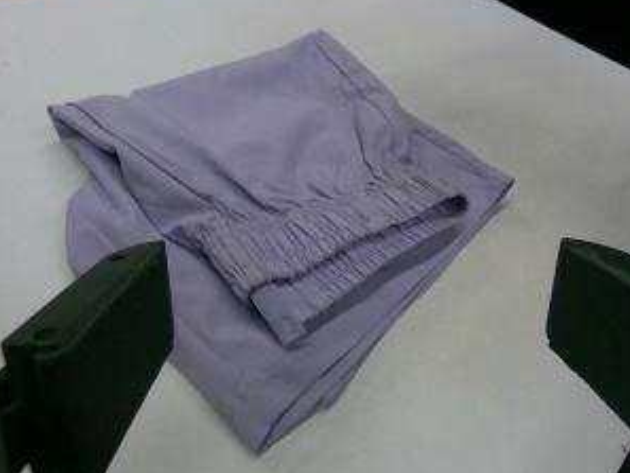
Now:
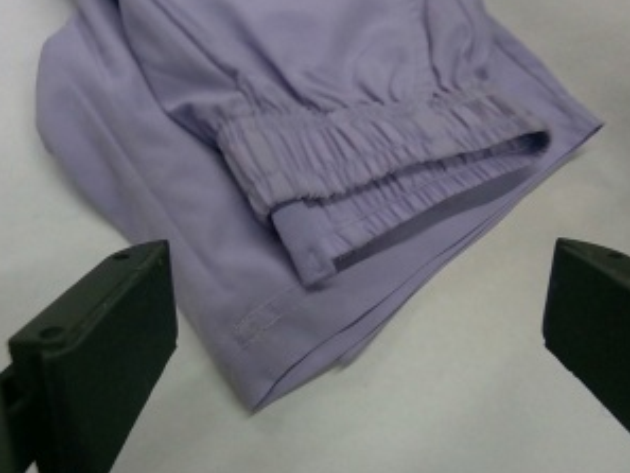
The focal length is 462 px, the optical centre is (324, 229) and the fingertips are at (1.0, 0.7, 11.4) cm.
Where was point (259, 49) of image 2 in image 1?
[227, 176]
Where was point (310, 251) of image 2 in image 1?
[284, 319]
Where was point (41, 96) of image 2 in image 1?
[69, 239]
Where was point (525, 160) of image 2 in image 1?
[450, 220]
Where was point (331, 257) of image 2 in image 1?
[302, 321]
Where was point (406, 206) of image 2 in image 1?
[356, 273]
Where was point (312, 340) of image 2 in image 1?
[297, 388]
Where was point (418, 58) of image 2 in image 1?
[354, 157]
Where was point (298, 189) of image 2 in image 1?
[268, 274]
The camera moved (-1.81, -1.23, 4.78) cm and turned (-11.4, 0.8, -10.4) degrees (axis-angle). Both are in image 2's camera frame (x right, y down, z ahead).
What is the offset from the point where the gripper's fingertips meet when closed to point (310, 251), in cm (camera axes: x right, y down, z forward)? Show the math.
In image 1: (284, 319)
Lens distortion: small
With the camera's turn undone = (284, 319) rotated by (11.4, -0.8, 10.4) degrees = (271, 217)
Shift in x = 271 − 310 = -39 px
Pixels from centre = 271 − 324 = -53 px
Depth = (focal length × move right − pixels from centre × move ahead) / shift = (462 × (-1.81) − (-53) × 4.78) / (-39) = (-836.22 − (-253.34)) / (-39) = -582.88 / (-39) = 14.9 cm
Right of the camera = (x − centre x) × depth / focal length = (310 − 324) × 14.9 / 462 = -0.5 cm
Down from the camera = (y − centre y) × depth / focal length = (251 − 229) × 14.9 / 462 = 0.7 cm
Offset = (right, down, depth) − fingertips = (-0.5, 0.7, 14.9) − (1.0, 0.7, 11.4) = (-1.5, 0.0, 3.5) cm
Between the fingers? no
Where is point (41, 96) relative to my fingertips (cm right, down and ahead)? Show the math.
In image 1: (69, 239)
Lens distortion: small
With the camera's turn undone = (69, 239) rotated by (11.4, -0.8, 10.4) degrees = (65, 98)
Shift in x = 65 − 41 = 24 px
Pixels from centre = 65 − 324 = -259 px
Depth = (focal length × move right − pixels from centre × move ahead) / shift = (462 × (-1.81) − (-259) × 4.78) / 24 = (-836.22 − (-1238.02)) / 24 = 401.8 / 24 = 16.7 cm
Right of the camera = (x − centre x) × depth / focal length = (41 − 324) × 16.7 / 462 = -10.2 cm
Down from the camera = (y − centre y) × depth / focal length = (96 − 229) × 16.7 / 462 = -4.8 cm
Offset = (right, down, depth) − fingertips = (-10.2, -4.8, 16.7) − (1.0, 0.7, 11.4) = (-11.2, -5.5, 5.3) cm
Between the fingers? no
